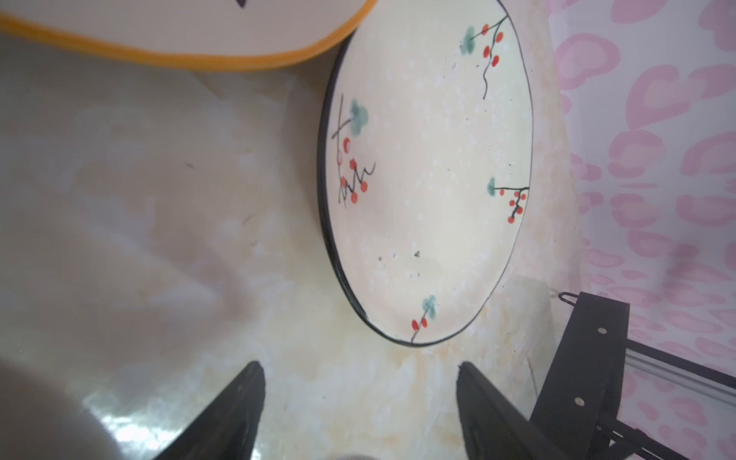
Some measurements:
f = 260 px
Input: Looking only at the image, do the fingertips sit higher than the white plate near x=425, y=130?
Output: No.
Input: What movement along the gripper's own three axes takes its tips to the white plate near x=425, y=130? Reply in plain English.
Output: The three-part move needed to put the fingertips on the white plate near x=425, y=130 is 4.3 cm right, 6.8 cm up and 10.3 cm forward.
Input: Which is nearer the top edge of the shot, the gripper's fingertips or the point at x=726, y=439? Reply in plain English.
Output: The gripper's fingertips are nearer the top of the shot than the point at x=726, y=439.
